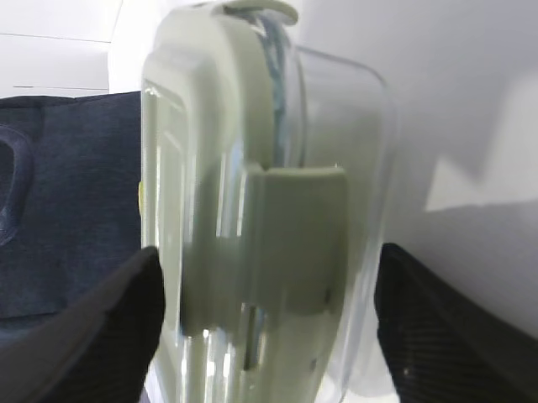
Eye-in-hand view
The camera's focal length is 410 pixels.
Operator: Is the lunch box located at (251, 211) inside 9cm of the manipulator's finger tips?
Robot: Yep.
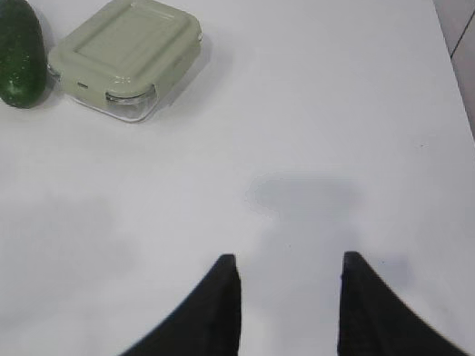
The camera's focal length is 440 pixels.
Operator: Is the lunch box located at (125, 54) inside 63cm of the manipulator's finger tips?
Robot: Yep.
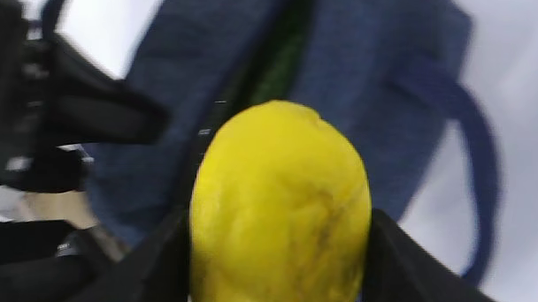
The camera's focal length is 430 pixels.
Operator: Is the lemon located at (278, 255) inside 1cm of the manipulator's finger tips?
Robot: Nope.
